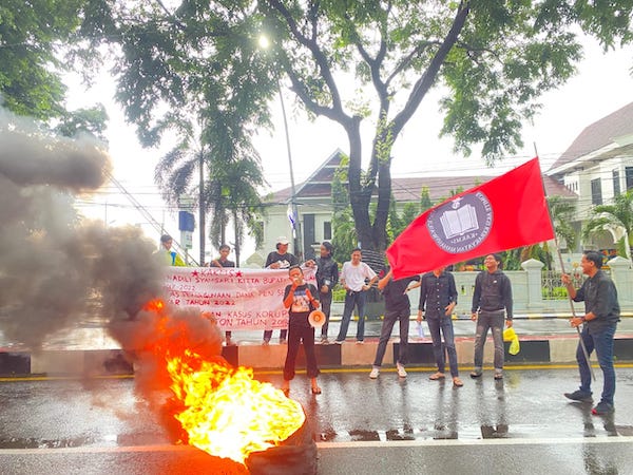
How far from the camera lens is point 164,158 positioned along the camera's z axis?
2294cm

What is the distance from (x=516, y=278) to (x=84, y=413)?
14822 millimetres

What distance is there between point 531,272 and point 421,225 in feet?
39.6

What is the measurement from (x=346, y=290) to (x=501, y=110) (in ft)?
33.6

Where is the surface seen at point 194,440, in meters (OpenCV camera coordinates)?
(-0.89, 1.49, 3.69)

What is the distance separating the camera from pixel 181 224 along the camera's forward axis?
14.3 meters

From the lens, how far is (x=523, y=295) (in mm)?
16859

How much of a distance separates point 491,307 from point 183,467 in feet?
15.0

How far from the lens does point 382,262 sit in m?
15.3

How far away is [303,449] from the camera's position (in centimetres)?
322

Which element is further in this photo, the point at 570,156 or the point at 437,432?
the point at 570,156

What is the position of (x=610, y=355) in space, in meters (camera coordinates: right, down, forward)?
(3.14, 1.26, 5.38)

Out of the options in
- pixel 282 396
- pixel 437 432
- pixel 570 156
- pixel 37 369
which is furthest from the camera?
pixel 570 156

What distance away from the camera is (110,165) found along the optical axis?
4496 millimetres

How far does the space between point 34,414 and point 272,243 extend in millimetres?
36665

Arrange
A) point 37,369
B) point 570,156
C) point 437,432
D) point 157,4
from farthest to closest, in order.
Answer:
point 570,156 → point 157,4 → point 37,369 → point 437,432

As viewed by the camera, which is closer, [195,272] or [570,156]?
[195,272]

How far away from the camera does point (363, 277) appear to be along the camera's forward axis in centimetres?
859

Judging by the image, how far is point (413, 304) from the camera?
1628 cm

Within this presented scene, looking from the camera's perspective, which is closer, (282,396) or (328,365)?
(282,396)

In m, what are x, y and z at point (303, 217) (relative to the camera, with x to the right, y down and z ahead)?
(-1.03, -1.52, 39.28)

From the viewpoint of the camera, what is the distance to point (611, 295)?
5.36 m

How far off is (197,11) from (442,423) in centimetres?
1135
